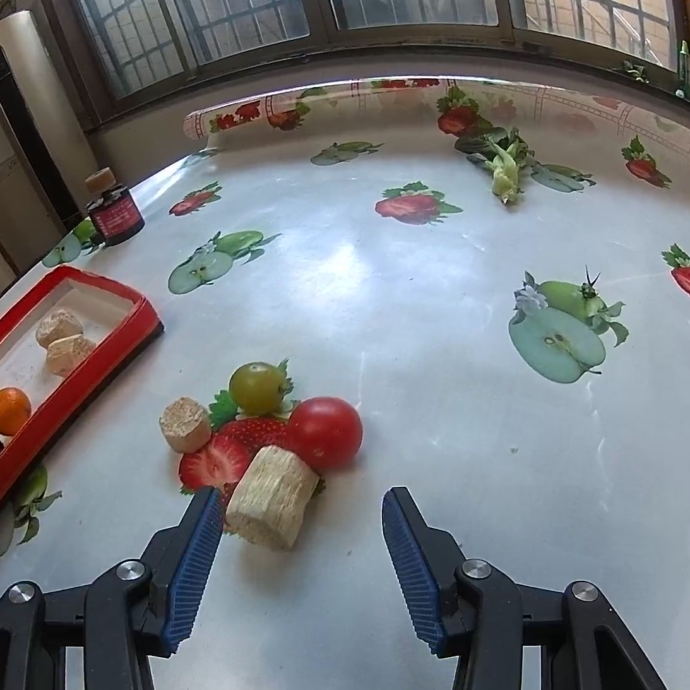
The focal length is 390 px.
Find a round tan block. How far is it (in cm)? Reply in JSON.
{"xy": [184, 425], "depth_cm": 18.2}
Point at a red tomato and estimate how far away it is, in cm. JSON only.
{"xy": [326, 432], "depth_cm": 15.2}
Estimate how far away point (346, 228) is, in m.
0.29
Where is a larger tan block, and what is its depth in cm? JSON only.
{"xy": [272, 497], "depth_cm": 14.0}
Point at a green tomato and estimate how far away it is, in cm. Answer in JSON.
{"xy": [257, 388], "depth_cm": 18.3}
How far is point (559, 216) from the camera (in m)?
0.25
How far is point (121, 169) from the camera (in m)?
1.68
